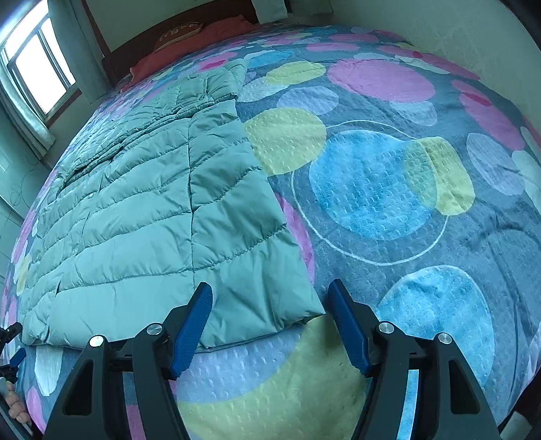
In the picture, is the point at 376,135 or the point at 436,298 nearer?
the point at 436,298

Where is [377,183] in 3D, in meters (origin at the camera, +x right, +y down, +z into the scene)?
(0.080, -0.028, 0.146)

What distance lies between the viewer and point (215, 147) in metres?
0.19

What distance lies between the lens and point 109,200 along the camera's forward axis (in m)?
0.20

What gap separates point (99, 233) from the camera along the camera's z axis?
0.537 ft

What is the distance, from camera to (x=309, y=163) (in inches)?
6.83

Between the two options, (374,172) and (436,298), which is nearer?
(436,298)

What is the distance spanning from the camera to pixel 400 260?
0.11 meters

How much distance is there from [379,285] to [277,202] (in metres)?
0.08

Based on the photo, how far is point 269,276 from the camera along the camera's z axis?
116 millimetres

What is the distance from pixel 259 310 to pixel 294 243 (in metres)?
0.04

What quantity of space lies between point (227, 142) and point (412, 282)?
0.18 metres

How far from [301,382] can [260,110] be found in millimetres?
266

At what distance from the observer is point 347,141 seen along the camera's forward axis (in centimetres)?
17.7

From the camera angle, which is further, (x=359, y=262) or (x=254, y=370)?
(x=359, y=262)

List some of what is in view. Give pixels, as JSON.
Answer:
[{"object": "wall", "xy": [444, 25]}, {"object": "red pillow", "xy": [194, 29]}, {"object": "window", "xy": [38, 68]}]

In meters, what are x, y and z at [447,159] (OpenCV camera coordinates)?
(0.159, -0.058, 0.141)

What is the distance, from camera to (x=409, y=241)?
118 millimetres
